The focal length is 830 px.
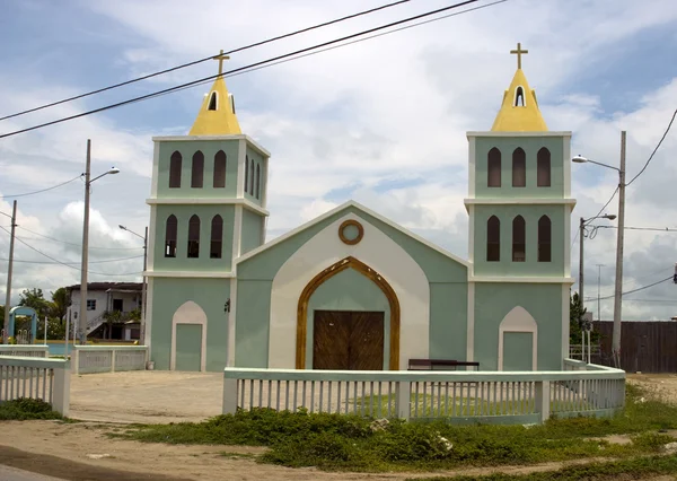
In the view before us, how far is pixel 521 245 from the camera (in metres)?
27.0

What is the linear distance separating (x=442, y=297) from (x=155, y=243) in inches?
402

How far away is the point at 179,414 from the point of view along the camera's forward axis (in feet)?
49.8

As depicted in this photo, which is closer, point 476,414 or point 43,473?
point 43,473

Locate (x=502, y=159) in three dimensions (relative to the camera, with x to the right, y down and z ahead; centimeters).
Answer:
(542, -266, 2728)

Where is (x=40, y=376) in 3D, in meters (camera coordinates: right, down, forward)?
(-5.14, 2.34, 14.23)

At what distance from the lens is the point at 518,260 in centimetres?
2684

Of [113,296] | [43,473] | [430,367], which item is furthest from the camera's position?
[113,296]

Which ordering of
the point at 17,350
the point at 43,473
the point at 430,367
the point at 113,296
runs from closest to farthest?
the point at 43,473 → the point at 17,350 → the point at 430,367 → the point at 113,296

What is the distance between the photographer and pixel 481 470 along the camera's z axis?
10062 mm

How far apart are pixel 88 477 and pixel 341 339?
18.0 metres

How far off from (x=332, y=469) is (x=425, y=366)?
1622 cm

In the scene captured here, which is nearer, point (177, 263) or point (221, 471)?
point (221, 471)

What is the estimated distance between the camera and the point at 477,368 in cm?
2602

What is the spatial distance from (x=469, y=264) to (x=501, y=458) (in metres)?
16.3

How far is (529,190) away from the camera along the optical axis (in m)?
27.0

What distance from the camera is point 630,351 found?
109 ft

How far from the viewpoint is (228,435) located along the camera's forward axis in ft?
38.1

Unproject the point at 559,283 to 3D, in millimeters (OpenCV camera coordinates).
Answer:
(7049, 1388, 26406)

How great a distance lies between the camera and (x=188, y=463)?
10055mm

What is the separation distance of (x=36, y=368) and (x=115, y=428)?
230 cm

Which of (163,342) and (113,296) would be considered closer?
(163,342)

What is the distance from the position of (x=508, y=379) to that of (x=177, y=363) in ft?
55.5
